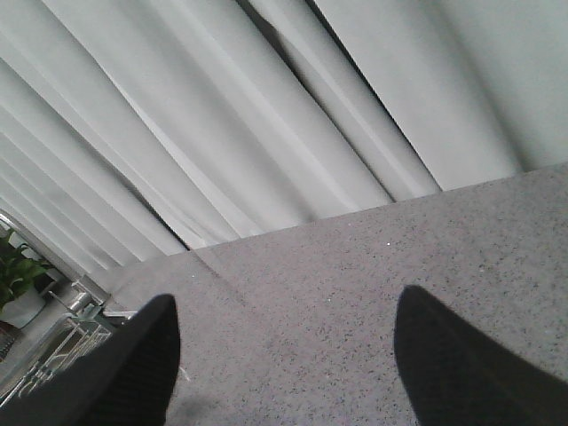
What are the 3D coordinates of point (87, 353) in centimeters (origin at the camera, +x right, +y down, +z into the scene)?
(-3.9, 2.9, 8.5)

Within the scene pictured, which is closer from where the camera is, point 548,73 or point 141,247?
point 548,73

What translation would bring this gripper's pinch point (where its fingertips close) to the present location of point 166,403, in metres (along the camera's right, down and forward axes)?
(-0.029, 0.015, -0.015)

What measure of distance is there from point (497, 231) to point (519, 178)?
8.2 centimetres

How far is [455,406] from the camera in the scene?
3.20 inches

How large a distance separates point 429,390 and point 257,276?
652 mm

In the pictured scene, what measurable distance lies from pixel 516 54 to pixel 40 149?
1075mm

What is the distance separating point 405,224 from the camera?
0.569 m

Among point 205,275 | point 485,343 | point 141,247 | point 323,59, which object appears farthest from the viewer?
point 141,247

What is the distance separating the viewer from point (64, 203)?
130.2 centimetres

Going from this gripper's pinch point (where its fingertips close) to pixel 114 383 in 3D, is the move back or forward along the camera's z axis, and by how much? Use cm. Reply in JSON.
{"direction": "back", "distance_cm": 4.3}

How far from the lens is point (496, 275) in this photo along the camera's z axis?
1.342 ft

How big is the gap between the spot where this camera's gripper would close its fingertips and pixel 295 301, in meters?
0.494

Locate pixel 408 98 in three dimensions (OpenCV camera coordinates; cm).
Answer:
(13.9, -12.0, 50.0)

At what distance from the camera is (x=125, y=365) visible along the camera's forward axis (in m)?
0.080

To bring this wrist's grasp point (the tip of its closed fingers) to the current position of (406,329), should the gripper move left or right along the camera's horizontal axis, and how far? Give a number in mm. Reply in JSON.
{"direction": "right", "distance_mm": 28}

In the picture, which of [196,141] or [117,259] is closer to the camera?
[196,141]

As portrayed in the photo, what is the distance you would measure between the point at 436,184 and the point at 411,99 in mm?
134

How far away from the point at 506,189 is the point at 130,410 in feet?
1.640

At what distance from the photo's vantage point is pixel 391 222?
59.4cm

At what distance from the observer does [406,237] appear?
546 mm

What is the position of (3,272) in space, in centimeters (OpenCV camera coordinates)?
(-108.4, 26.0, 167.3)

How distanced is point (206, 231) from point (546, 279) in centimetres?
72.4

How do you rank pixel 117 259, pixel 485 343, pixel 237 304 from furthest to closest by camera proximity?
pixel 117 259 > pixel 237 304 > pixel 485 343

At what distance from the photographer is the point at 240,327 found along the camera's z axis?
64.0cm

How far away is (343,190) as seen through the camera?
66.5 centimetres

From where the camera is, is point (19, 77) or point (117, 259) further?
point (117, 259)
